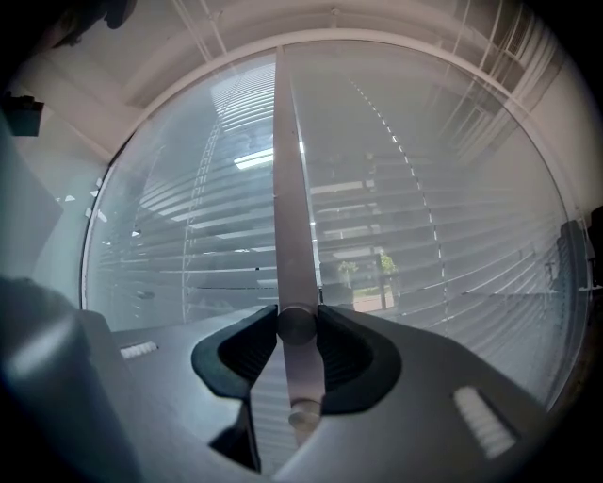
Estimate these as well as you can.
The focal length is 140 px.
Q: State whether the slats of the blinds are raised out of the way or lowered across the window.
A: lowered
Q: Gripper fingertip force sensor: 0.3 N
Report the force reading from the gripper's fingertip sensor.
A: The fingertip force sensor reads 0.3 N.
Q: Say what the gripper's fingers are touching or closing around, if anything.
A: The black fingers are closed around a round metal knob on a vertical strip in front of the glass.
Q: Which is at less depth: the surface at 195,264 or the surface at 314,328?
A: The surface at 314,328.
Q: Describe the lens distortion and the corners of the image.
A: The image has strong fisheye distortion, with dark vignetting in the corners.
